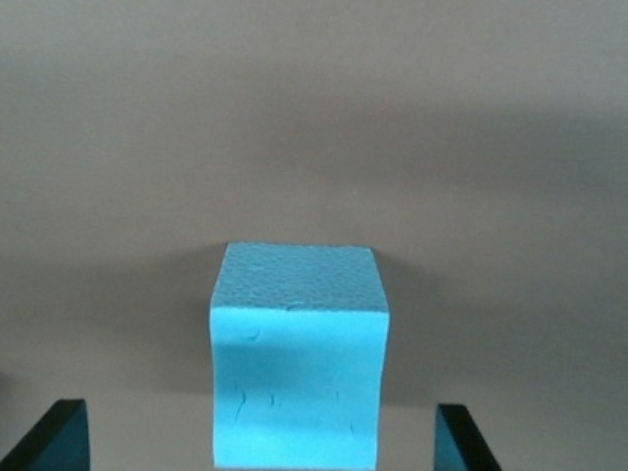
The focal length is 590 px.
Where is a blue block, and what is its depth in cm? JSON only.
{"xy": [299, 313], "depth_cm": 18.8}
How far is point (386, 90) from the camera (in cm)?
22.5
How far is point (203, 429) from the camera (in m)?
0.27
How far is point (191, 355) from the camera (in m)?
0.26
